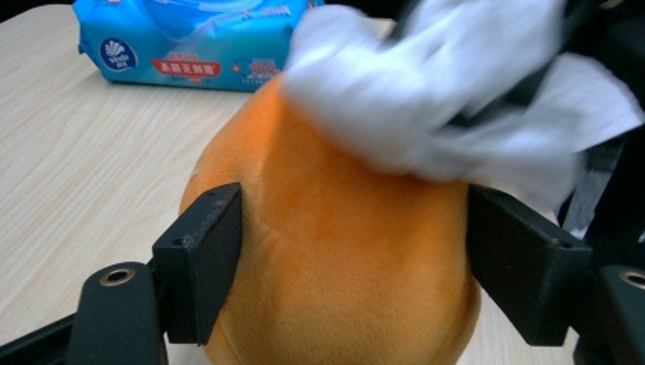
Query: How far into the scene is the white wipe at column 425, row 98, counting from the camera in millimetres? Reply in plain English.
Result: The camera is separated from the white wipe at column 425, row 98 by 54 mm.
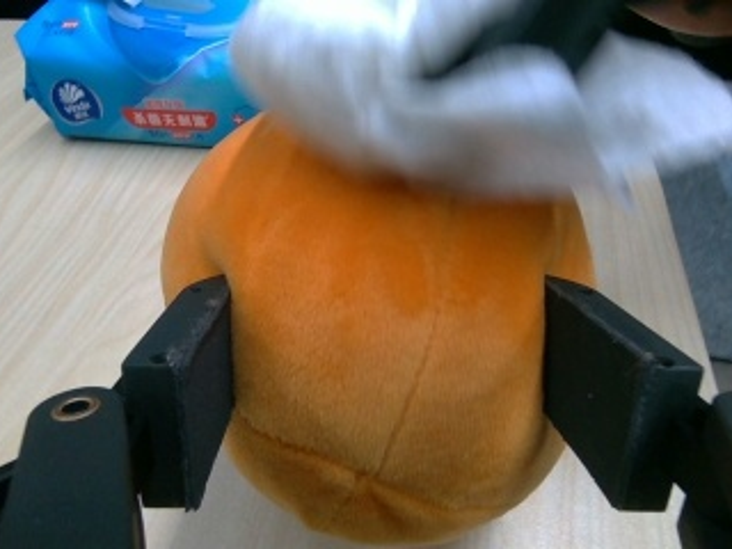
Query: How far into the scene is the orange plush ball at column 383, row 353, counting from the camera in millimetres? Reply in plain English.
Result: The camera is separated from the orange plush ball at column 383, row 353 by 79 mm.
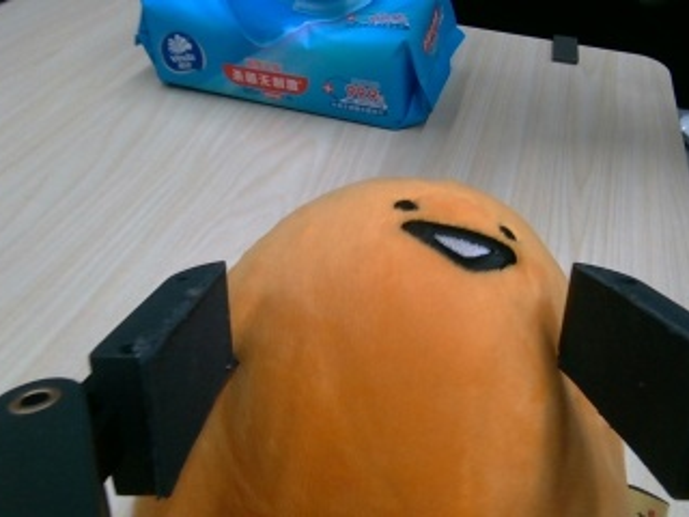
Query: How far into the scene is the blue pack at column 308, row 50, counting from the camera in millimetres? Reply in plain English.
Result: The camera is separated from the blue pack at column 308, row 50 by 290 mm.
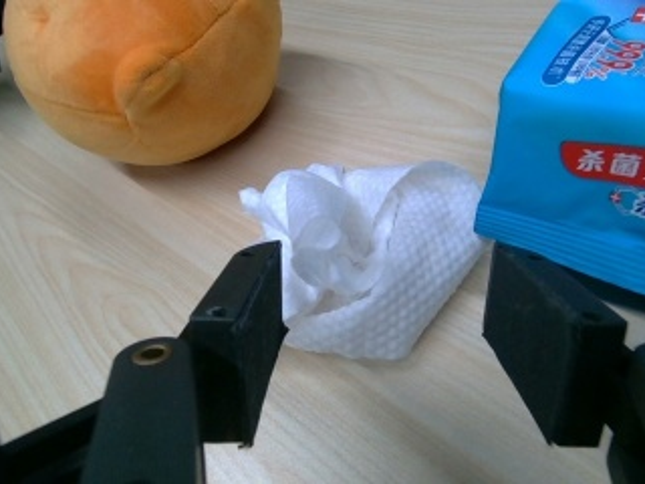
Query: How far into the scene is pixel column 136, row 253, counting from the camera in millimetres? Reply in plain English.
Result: The camera is separated from pixel column 136, row 253 by 221 mm.
